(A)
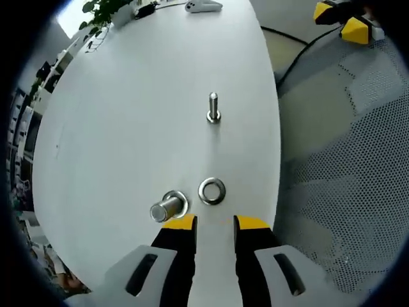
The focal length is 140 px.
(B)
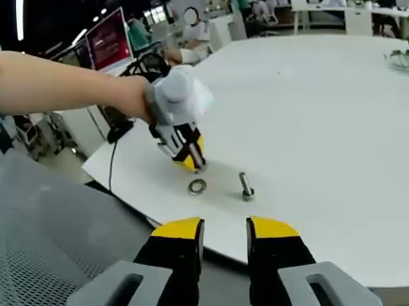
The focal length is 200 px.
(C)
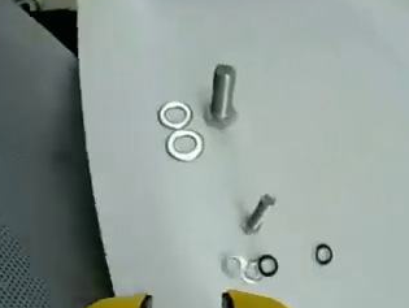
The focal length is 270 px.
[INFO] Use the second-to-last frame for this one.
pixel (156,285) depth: 57 mm
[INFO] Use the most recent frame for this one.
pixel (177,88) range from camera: 311 mm
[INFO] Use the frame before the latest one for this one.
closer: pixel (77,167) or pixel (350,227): pixel (350,227)
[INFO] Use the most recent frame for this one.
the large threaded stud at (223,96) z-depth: 246 mm
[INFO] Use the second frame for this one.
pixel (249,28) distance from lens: 3662 mm
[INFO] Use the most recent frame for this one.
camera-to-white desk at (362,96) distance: 329 mm
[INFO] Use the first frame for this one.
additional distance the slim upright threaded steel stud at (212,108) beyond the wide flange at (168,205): 34 mm
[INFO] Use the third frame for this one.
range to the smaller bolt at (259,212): 191 mm
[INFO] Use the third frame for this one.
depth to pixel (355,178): 262 mm
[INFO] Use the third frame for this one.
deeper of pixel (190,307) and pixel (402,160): pixel (402,160)
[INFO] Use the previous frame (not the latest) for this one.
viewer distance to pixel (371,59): 496 mm
